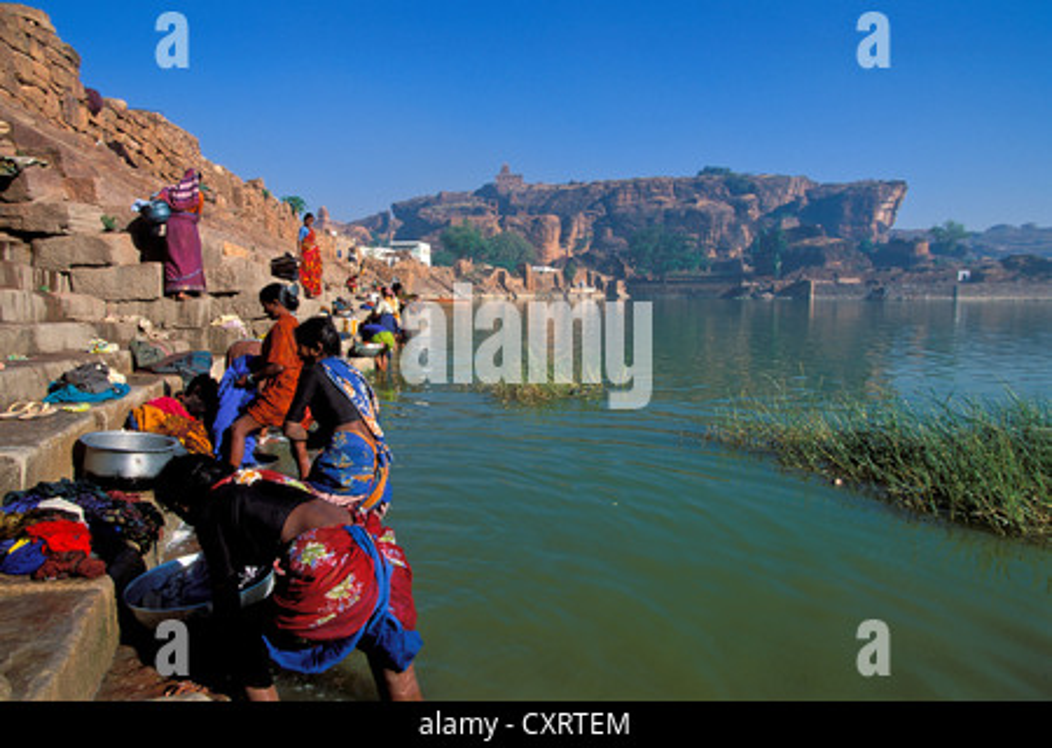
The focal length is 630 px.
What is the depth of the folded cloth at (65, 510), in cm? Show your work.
Opposite edges: (37, 504), (85, 518)
Real span ≈ 23.3 cm
Apparent span = √((85 - 37)² + (518 - 504)²) = 50 px
Depth = focal length · real span / apparent span = 630 · 23.3 / 50 = 293.6 cm
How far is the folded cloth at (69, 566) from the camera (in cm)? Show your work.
Opposite edges: (33, 574), (106, 572)
Real span ≈ 30.3 cm
Apparent span = √((106 - 33)² + (574 - 572)²) = 73 px
Depth = focal length · real span / apparent span = 630 · 30.3 / 73 = 261.5 cm
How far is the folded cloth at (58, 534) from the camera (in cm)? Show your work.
Opposite edges: (26, 533), (91, 537)
Real span ≈ 27.7 cm
Apparent span = √((91 - 26)² + (537 - 533)²) = 65 px
Depth = focal length · real span / apparent span = 630 · 27.7 / 65 = 268.5 cm
